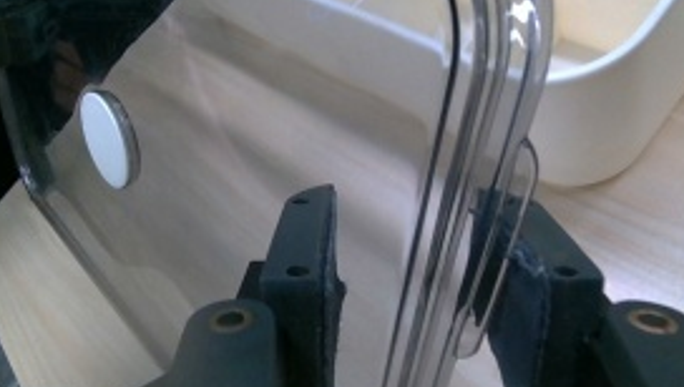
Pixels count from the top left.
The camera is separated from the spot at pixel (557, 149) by 17 cm.
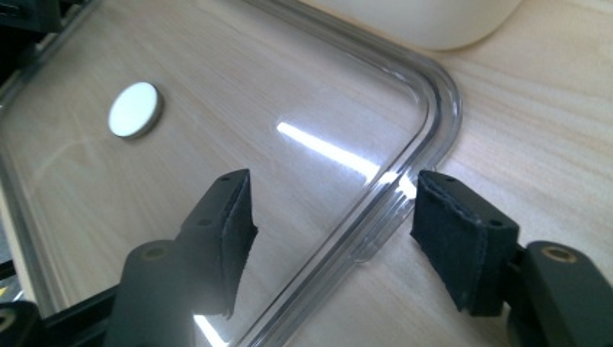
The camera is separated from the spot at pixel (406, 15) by 12 cm.
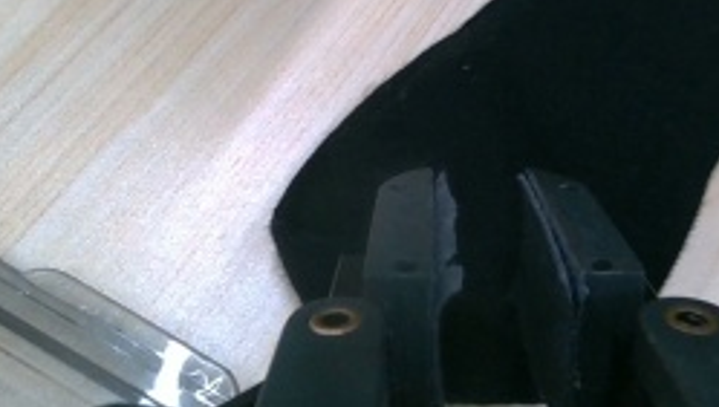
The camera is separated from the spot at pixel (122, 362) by 11 cm.
